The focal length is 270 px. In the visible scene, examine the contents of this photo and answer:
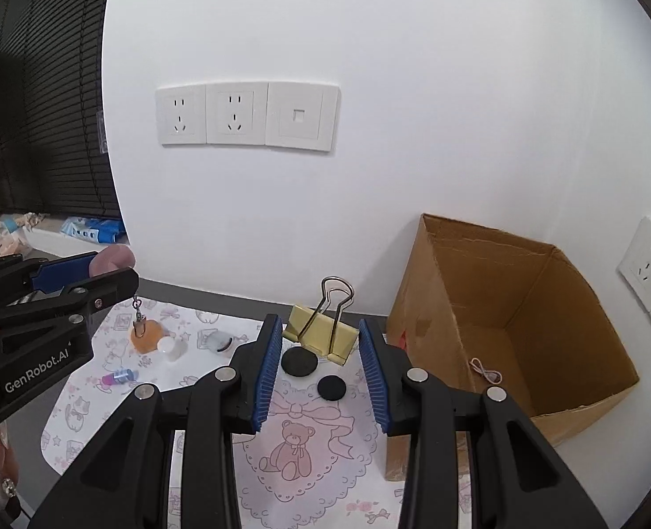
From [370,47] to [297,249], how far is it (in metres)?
0.307

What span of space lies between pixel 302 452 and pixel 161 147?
1.540 ft

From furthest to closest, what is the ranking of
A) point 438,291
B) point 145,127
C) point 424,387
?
1. point 145,127
2. point 438,291
3. point 424,387

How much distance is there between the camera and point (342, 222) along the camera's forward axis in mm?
389

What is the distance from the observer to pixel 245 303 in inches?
19.19

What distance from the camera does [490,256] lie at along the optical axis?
38.3 cm

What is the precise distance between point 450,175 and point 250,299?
400 mm

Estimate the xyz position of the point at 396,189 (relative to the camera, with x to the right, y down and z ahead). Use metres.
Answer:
(0.097, -0.100, 0.350)

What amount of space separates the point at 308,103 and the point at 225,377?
0.309 meters

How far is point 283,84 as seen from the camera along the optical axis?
270 millimetres

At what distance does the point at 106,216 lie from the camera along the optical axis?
0.451 meters

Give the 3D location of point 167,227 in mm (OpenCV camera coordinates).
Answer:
(-274, -62, 413)

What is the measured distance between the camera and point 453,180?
0.333 meters

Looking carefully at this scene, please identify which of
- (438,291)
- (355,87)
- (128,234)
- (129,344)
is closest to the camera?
(438,291)

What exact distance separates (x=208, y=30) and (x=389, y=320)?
52.6 cm

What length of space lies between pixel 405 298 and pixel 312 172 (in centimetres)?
21.6

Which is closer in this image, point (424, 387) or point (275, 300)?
point (424, 387)

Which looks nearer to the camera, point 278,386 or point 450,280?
point 278,386

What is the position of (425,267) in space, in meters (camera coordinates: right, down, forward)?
(0.116, 0.004, 0.303)

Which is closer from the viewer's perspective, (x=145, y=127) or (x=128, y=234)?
(x=145, y=127)

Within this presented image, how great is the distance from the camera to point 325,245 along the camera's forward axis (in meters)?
0.416

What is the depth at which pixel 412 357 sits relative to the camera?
29.7 centimetres

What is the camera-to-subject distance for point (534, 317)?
377 millimetres
